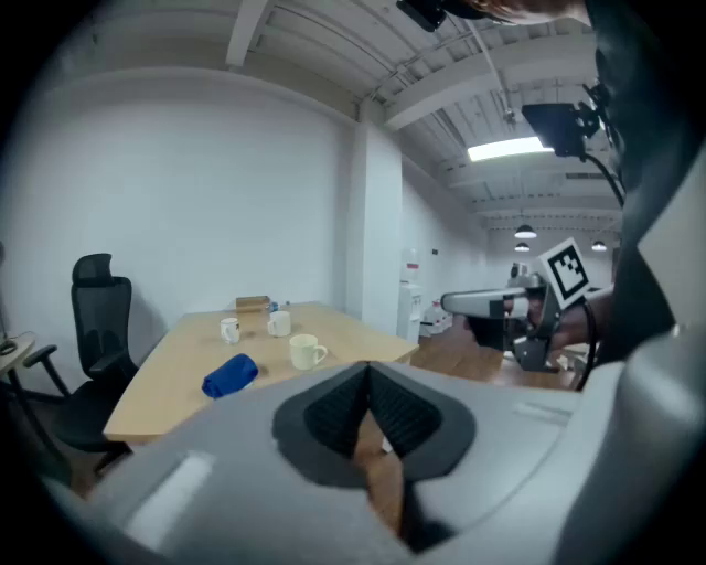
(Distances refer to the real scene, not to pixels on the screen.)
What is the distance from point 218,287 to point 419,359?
6.721ft

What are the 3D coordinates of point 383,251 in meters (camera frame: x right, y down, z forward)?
(0.228, -0.275, 1.496)

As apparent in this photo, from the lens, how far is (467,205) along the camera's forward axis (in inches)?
139.44

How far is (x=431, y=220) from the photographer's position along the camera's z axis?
2.535m

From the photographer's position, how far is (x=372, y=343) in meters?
0.658

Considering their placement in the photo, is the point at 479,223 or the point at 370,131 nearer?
the point at 370,131

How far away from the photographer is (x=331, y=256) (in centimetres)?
143.6

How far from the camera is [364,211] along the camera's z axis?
4.381 ft

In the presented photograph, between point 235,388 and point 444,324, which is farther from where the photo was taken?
point 444,324

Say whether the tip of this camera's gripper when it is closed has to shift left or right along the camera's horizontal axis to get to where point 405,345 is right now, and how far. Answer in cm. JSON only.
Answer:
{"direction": "right", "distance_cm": 18.2}

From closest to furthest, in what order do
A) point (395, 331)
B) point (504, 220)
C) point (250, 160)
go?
point (250, 160), point (395, 331), point (504, 220)

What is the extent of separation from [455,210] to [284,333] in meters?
3.839

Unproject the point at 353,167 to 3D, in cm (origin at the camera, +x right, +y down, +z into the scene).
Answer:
(-4.8, -110.0, 141.6)

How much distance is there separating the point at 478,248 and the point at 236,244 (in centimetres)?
543.1

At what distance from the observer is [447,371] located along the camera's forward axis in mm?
1493

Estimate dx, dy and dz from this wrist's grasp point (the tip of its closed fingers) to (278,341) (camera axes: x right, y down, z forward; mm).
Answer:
(-341, 199, 519)

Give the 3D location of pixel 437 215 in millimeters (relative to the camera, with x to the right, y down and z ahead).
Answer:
(1381, -1146, 2639)

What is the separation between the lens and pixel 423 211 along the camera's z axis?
93.38 inches

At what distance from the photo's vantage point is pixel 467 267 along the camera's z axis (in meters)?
3.664

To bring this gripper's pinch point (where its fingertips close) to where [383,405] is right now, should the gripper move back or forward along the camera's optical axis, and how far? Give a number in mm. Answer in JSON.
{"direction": "back", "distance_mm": 24}

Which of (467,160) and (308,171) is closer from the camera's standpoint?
(308,171)

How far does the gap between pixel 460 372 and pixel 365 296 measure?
1.304m

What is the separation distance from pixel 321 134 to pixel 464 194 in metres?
3.595

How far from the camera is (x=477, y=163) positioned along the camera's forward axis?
213.1 cm

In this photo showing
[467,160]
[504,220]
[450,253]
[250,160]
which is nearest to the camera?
[250,160]

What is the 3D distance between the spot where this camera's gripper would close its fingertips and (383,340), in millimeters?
622

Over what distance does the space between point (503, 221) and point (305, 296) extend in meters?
5.743
